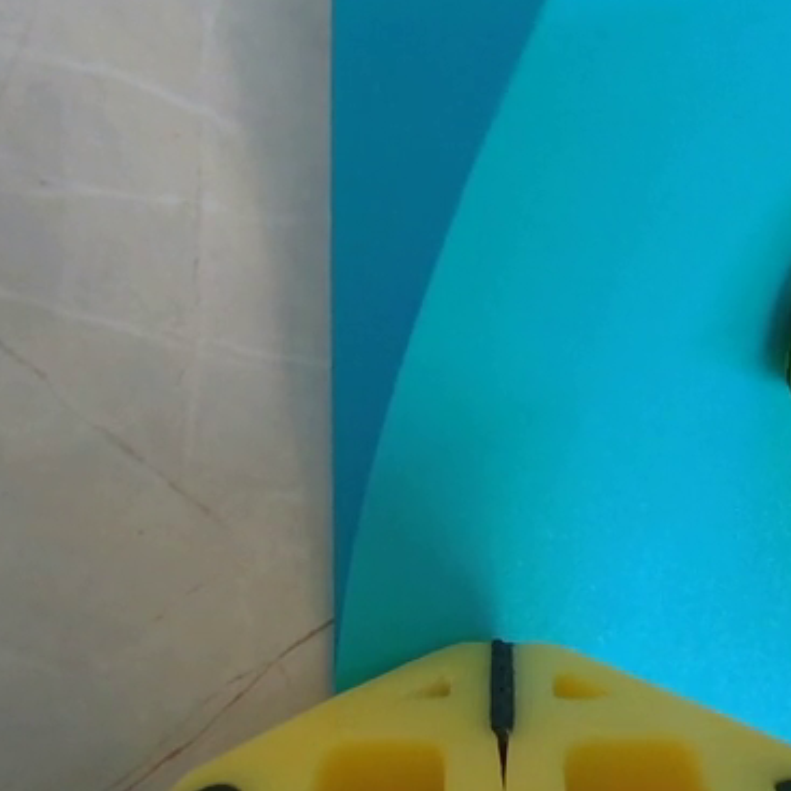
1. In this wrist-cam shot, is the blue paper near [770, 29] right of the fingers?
Yes
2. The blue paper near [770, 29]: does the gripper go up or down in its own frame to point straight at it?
Go up.
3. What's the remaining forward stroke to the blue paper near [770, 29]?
About 4 centimetres, forward only.
